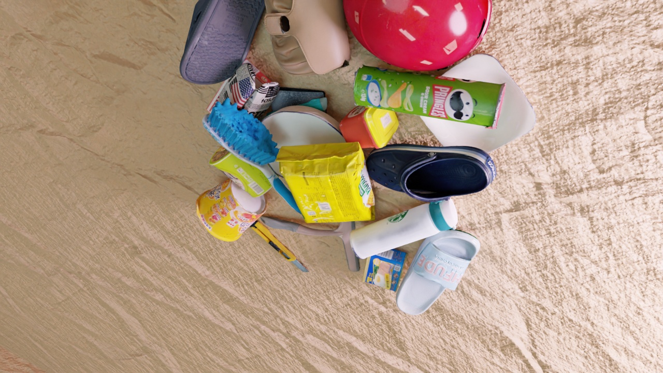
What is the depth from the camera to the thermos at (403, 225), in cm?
97.2
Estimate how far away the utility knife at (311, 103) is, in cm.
94.1
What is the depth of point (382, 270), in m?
1.048
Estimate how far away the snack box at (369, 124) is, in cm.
87.1
